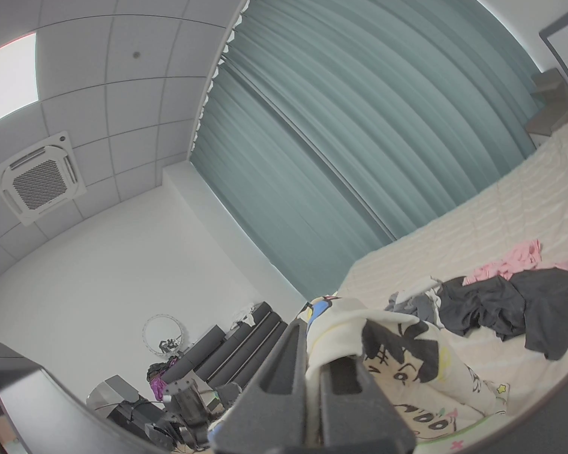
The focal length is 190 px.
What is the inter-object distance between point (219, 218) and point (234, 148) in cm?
101.7

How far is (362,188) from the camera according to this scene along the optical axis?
148.4cm

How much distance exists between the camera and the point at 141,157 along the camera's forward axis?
215.1 cm

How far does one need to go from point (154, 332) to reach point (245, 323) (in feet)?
3.708

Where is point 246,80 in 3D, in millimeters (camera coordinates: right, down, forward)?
(-405, -1446, 1632)

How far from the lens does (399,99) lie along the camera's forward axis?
3.313ft

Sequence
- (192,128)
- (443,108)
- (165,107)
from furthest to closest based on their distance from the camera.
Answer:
(192,128) → (165,107) → (443,108)

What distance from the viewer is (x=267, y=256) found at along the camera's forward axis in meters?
2.744

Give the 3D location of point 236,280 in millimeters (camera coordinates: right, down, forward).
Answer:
(-654, 725, 2615)

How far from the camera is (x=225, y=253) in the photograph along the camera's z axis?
2.528 m

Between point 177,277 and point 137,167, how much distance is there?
5.057 ft

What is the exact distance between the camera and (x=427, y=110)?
3.044 feet

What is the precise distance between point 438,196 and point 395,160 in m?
0.419

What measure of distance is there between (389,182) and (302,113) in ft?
3.035

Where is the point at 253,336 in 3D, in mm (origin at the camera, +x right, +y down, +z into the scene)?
(-384, 1325, 2187)

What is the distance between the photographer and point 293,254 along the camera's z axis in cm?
240.6

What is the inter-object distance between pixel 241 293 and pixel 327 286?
120.2cm

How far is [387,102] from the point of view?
41.92 inches

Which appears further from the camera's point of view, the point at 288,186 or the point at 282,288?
the point at 282,288

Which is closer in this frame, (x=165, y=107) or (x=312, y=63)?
(x=312, y=63)

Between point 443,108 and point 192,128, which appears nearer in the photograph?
point 443,108

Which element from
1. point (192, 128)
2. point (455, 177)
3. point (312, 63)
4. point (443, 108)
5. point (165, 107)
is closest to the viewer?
point (443, 108)

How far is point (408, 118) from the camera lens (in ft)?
3.385
